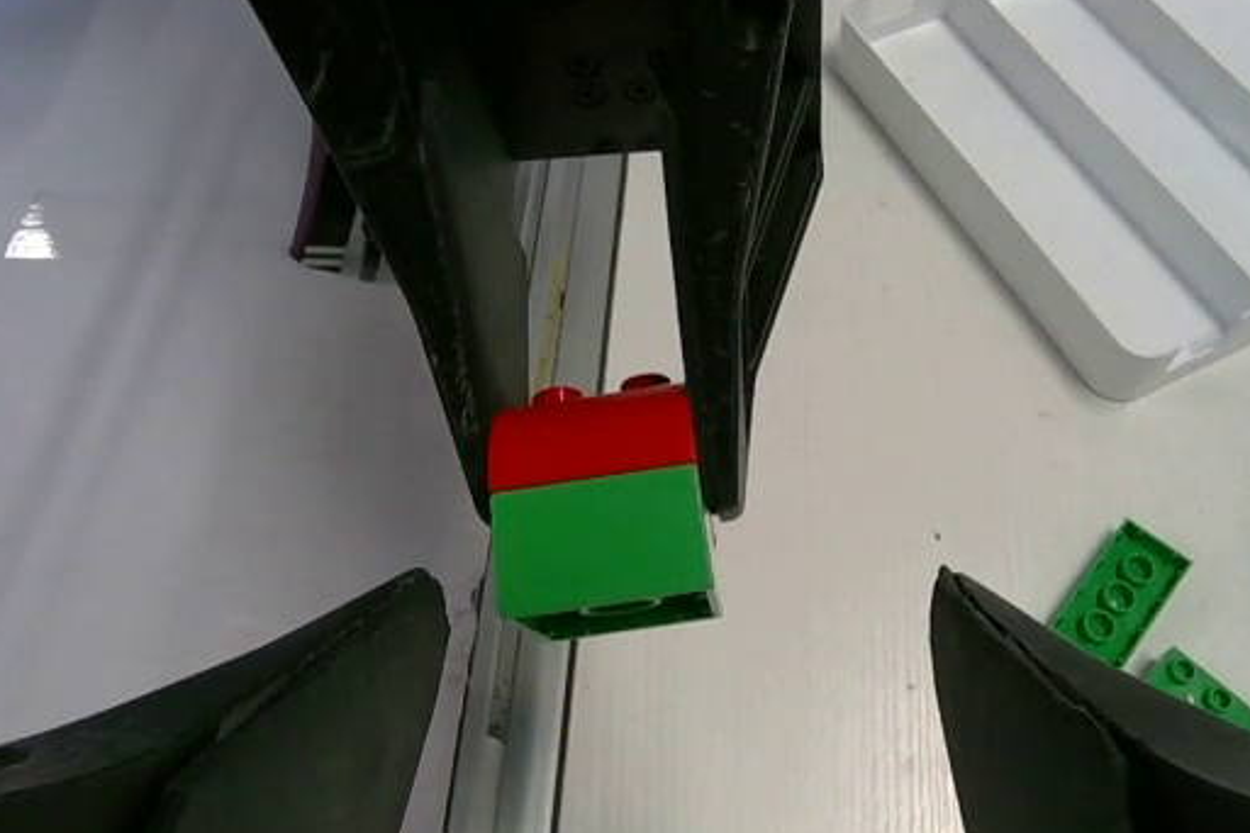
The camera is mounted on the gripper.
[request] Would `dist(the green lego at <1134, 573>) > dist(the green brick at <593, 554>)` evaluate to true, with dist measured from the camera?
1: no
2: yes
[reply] 2
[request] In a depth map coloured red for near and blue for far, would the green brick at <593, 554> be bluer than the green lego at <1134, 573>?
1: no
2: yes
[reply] 1
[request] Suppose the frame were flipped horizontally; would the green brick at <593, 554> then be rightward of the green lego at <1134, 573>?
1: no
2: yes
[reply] 2
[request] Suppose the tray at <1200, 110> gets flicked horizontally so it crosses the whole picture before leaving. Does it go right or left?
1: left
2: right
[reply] 1
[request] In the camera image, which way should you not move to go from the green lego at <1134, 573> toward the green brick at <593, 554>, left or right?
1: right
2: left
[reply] 1
